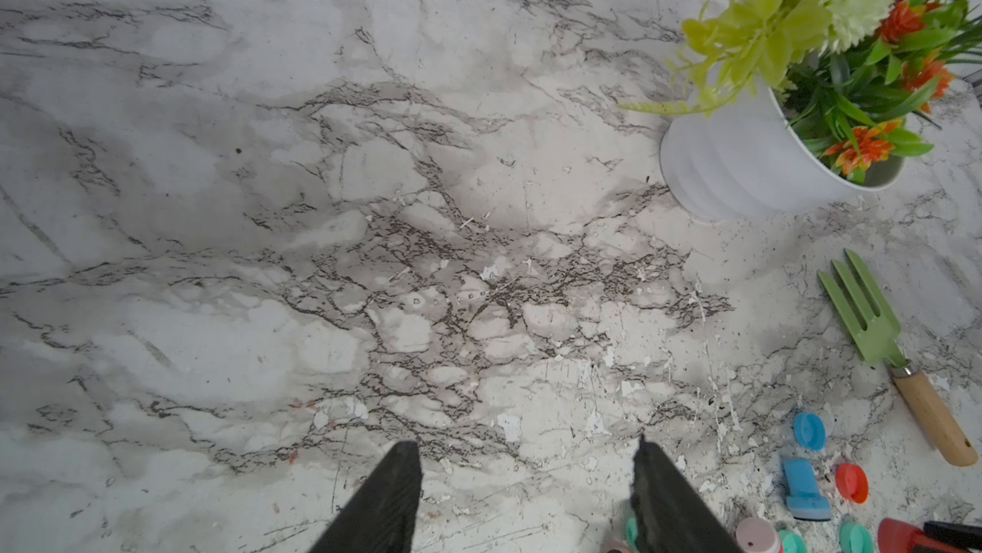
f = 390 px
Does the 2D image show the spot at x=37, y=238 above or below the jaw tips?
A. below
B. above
B
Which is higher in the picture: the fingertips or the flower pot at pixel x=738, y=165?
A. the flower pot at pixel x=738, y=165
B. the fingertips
A
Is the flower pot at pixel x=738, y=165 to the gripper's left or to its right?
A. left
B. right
B
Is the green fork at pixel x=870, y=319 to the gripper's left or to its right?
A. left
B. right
B
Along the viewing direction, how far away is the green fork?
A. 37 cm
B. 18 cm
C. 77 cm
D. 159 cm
A
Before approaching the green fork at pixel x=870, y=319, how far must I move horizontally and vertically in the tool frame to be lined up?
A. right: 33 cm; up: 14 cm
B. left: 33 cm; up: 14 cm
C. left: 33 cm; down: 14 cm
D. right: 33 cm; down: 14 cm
D
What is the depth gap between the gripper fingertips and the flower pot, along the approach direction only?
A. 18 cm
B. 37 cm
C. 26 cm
A
